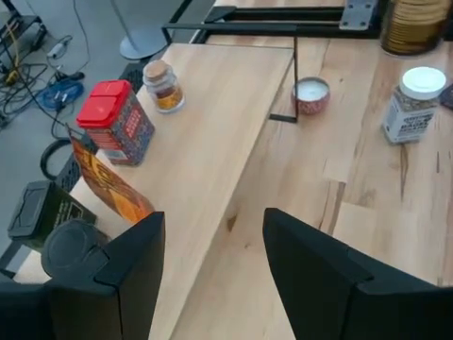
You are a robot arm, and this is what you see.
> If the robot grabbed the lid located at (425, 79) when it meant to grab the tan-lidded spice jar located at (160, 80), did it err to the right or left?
Right
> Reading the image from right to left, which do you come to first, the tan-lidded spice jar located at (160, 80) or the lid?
The lid
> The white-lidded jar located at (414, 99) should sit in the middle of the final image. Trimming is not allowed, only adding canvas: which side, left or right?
Right
